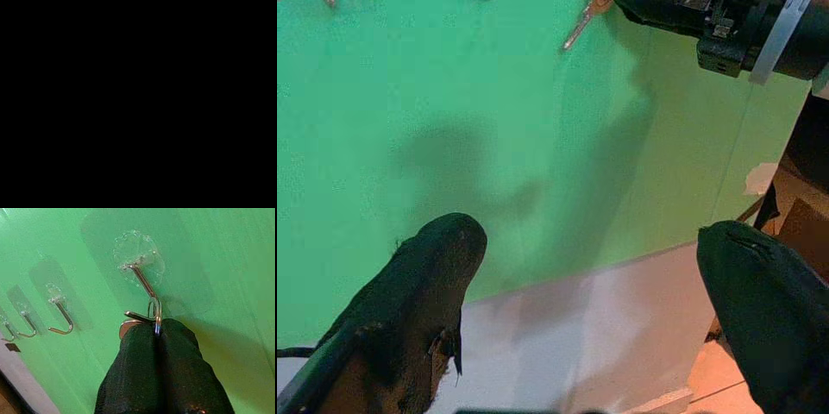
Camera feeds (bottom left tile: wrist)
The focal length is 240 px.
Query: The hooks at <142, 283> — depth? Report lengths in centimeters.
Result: roughly 9.9cm
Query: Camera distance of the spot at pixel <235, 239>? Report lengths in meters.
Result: roughly 0.069m
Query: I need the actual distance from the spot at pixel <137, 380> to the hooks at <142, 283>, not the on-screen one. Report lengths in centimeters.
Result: roughly 4.6cm
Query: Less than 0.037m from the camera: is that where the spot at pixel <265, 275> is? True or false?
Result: false
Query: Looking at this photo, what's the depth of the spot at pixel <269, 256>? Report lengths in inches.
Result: roughly 2.6in
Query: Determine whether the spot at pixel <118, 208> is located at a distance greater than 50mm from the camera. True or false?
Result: true
